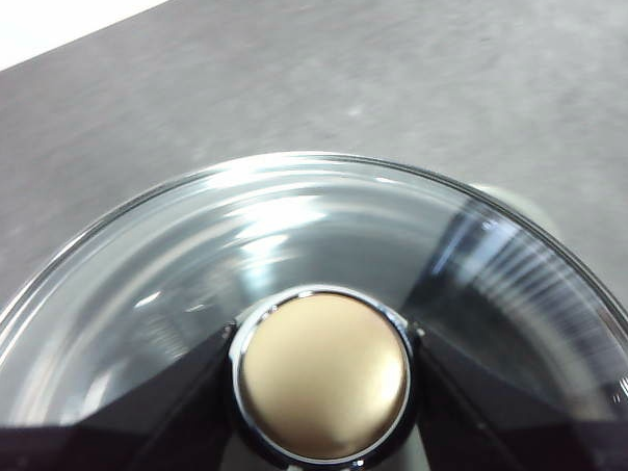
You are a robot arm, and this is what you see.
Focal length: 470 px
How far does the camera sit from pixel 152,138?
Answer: Looks like 45.0 cm.
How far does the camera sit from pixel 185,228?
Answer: Looks like 18.5 cm.
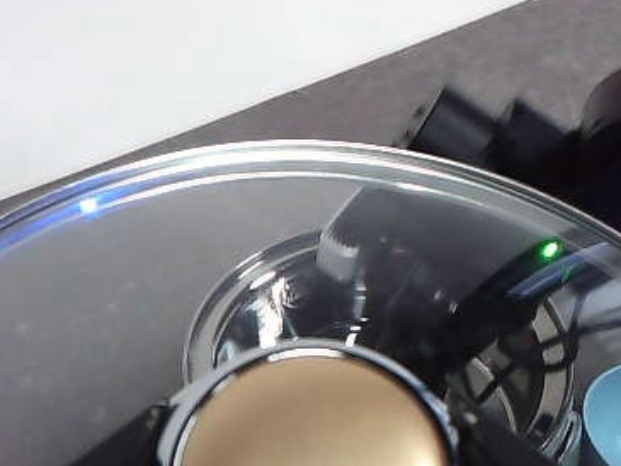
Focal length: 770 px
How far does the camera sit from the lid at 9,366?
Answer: Looks like 18.1 cm.
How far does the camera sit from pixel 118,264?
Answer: Looks like 19.8 cm.
